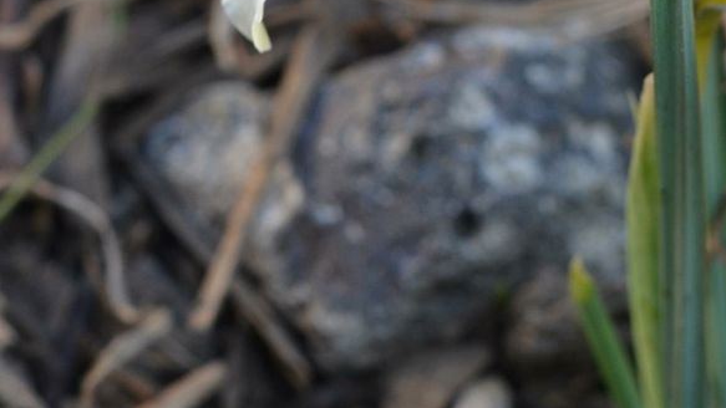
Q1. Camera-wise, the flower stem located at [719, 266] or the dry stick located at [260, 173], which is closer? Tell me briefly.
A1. That would be the flower stem.

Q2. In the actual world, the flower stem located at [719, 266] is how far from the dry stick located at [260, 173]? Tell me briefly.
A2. I get 5.7 cm.

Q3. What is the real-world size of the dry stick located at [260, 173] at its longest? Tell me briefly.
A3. 3.4 cm or so.

